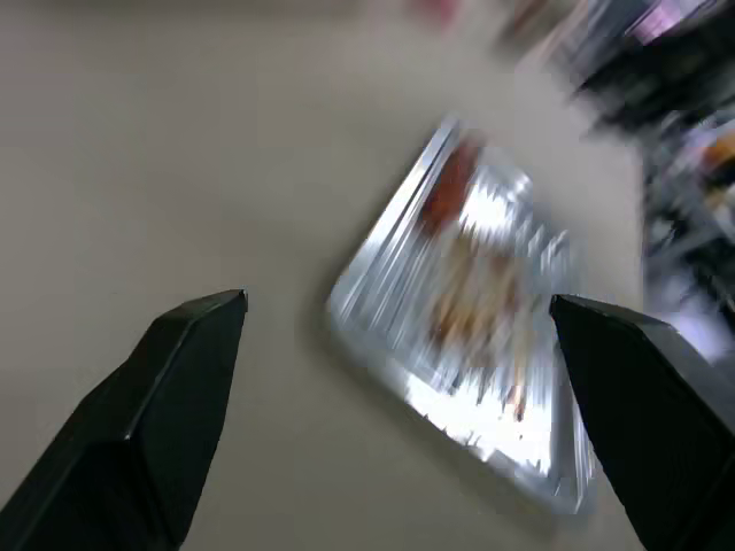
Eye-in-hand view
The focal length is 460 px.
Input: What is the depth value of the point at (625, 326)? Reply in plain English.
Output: I'd estimate 74 mm.
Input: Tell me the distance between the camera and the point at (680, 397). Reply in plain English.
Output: Looks like 61 mm.
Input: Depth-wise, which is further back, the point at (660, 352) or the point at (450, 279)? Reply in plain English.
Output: The point at (450, 279), it's more distant.
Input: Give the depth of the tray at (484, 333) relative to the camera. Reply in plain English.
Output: That's 231 mm.
